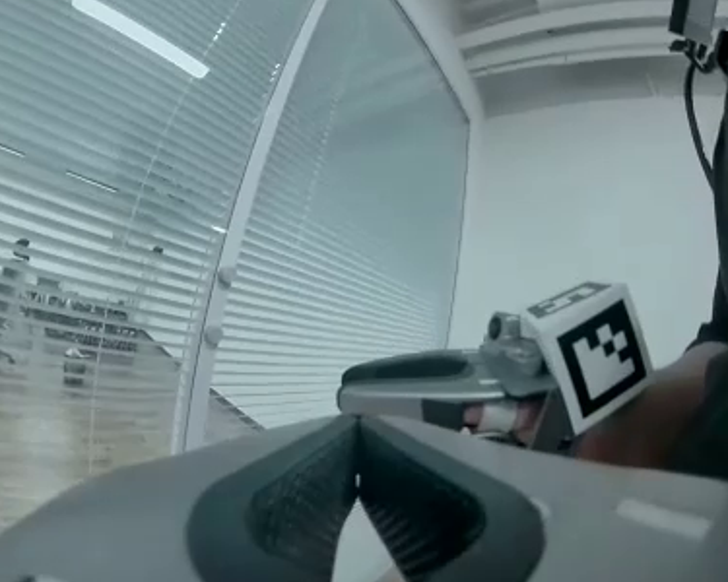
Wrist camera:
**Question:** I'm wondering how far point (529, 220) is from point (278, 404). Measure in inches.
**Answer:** 43.8 inches

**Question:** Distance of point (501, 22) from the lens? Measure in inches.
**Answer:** 37.1 inches

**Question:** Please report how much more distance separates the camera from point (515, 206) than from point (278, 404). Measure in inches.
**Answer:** 22.4 inches

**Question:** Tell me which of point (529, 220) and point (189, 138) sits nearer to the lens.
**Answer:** point (189, 138)

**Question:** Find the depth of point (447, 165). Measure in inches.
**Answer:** 40.7 inches

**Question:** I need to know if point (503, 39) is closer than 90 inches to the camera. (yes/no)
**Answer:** yes

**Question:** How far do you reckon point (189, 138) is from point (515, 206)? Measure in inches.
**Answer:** 46.2 inches

